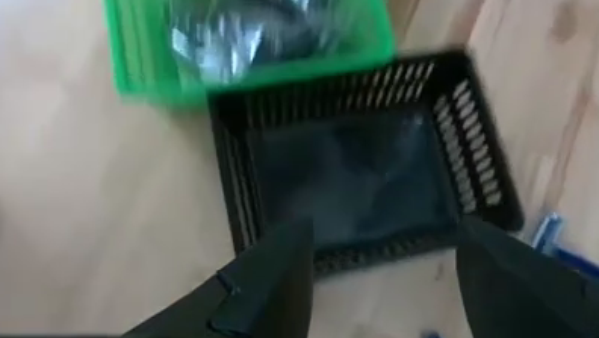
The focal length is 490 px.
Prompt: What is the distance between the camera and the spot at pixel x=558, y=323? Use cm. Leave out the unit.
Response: 6.3

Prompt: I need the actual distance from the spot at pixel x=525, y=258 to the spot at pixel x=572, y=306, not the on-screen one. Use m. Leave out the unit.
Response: 0.017

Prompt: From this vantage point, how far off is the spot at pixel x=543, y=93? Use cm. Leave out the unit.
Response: 34.0

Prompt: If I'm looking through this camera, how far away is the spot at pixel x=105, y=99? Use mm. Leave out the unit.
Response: 312

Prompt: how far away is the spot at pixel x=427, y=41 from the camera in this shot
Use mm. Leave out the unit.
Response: 342

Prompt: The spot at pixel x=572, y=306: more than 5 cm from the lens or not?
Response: Yep.

